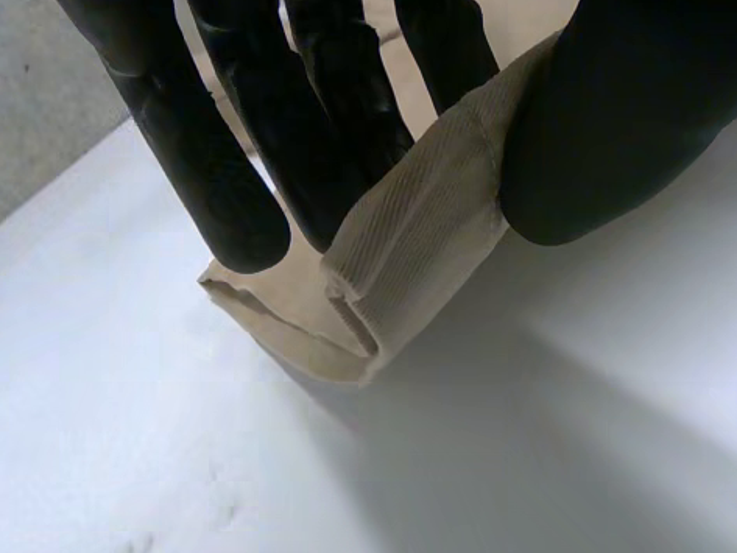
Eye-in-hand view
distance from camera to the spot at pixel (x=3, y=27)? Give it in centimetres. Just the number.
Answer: 62.7
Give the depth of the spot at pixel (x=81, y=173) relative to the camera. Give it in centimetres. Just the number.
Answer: 64.7
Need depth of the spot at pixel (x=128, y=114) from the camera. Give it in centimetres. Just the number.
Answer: 70.7
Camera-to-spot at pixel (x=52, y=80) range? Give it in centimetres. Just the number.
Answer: 66.2
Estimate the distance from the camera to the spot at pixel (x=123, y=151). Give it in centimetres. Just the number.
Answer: 62.1
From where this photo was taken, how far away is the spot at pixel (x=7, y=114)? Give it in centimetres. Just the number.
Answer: 65.6
